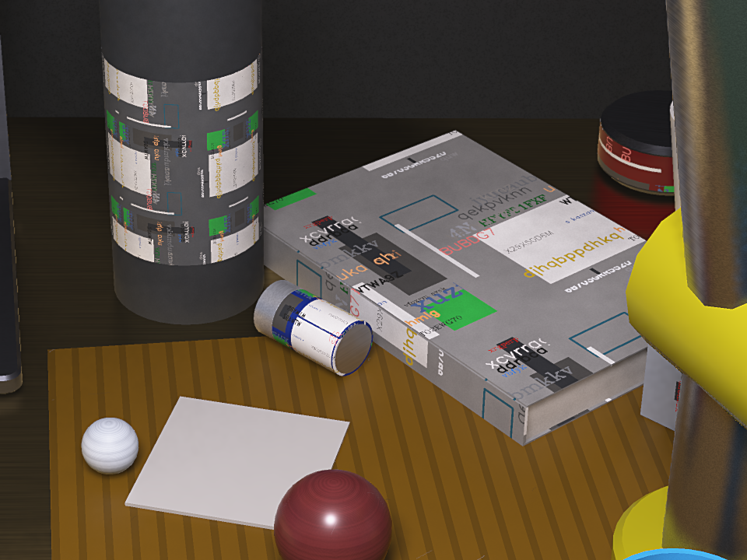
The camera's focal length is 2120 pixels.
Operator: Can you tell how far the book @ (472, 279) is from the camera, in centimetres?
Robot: It's 121.0 cm away.
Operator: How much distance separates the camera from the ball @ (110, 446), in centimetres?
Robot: The depth is 107.6 cm.
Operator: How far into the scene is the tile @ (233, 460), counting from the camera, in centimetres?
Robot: 110.3 cm from the camera.
